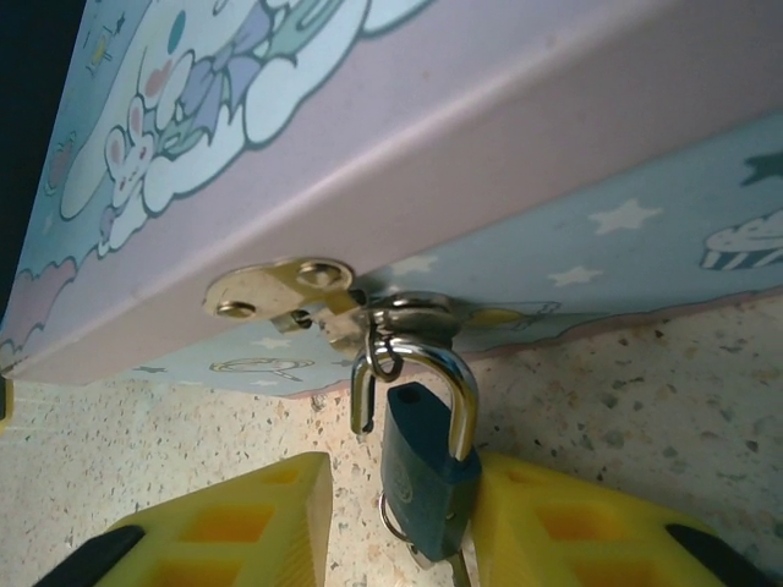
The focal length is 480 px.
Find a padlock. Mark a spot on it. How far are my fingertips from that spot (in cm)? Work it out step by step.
Where the fingertips would meet: at (400, 476), depth ≈ 9.3 cm
Padlock: at (431, 473), depth ≈ 8.1 cm
Forward = object depth − fingertip depth = 8.1 − 9.3 = -1.2 cm
Right of the fingertips ≈ 0.5 cm
Down from the fingertips ≈ -0.5 cm
Total distance = √(forward² + right² + down²) = √((-1.2)² + 0.5² + (-0.5)²) = 1.4 cm
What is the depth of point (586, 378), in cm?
9.4
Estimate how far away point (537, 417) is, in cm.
9.8
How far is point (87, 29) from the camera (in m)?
0.125
